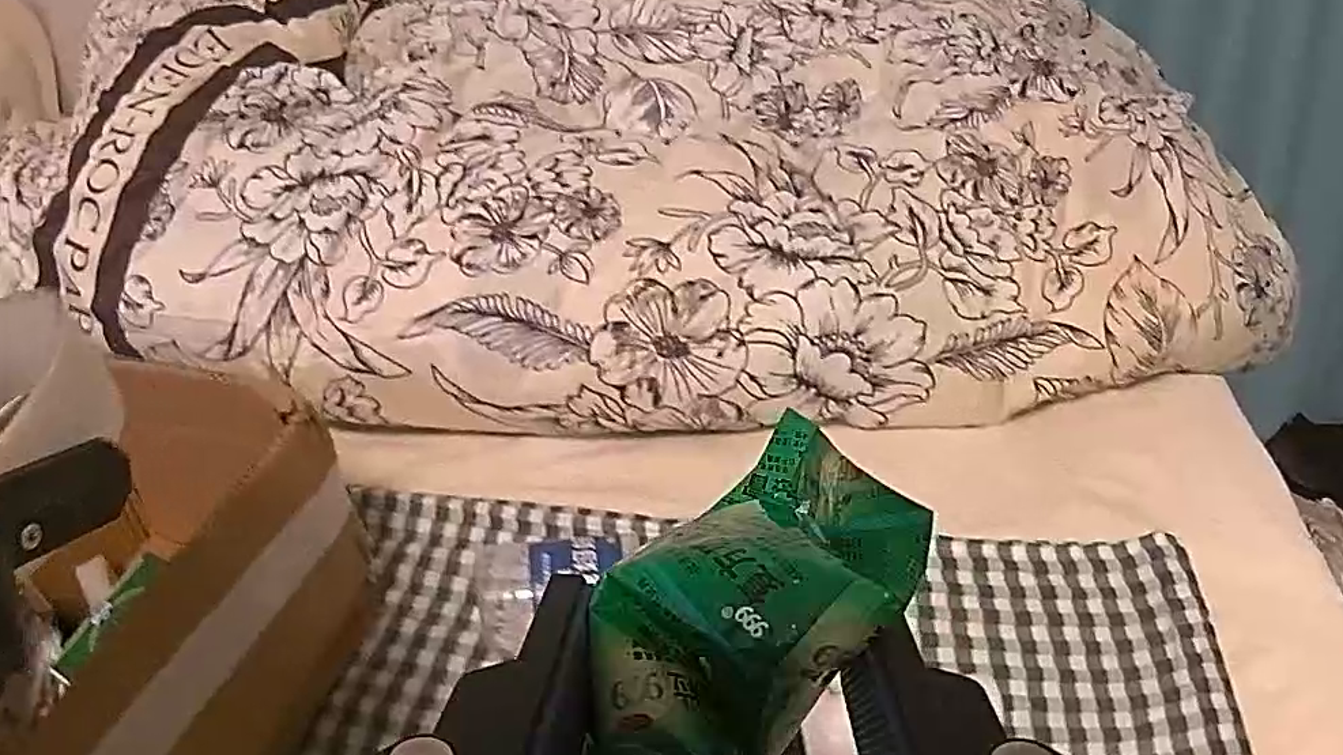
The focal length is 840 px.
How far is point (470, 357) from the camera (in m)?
0.556
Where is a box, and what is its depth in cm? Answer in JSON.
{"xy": [203, 683], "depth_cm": 29.0}
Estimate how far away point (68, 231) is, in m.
0.541
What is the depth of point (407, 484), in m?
0.554
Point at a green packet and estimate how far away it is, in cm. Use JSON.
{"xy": [724, 622], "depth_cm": 9.8}
